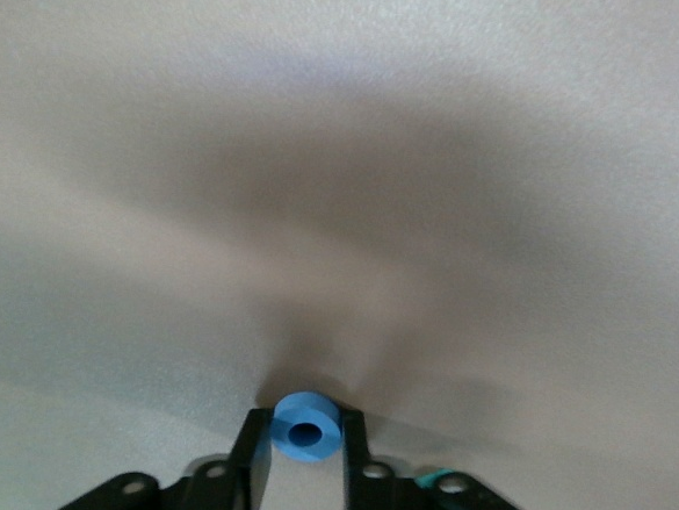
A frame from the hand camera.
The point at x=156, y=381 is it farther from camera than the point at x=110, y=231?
Yes
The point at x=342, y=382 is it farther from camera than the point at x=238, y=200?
Yes
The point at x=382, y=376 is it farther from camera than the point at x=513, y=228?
Yes
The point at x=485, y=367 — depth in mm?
144mm
